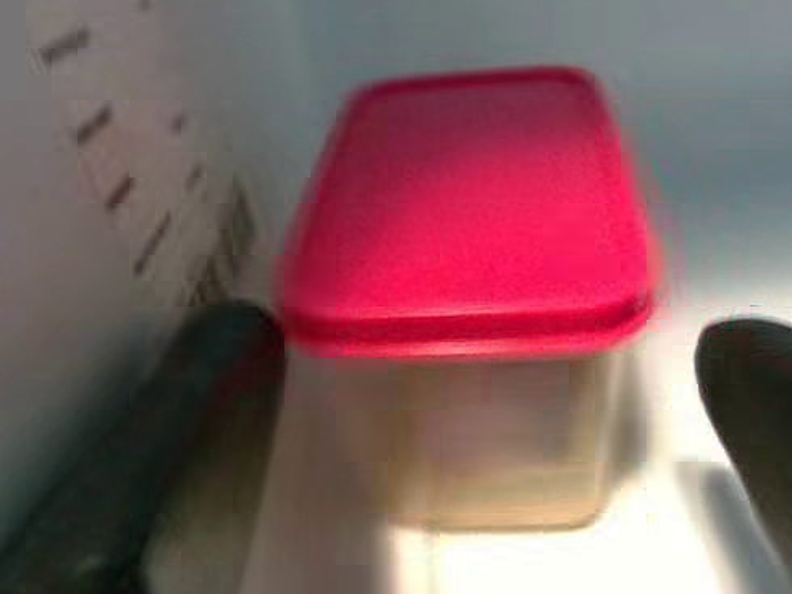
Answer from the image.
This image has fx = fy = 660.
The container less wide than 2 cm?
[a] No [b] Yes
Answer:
a
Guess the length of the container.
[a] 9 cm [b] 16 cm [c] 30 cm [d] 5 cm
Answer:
a
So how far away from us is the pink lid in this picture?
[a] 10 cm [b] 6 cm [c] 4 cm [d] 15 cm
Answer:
a
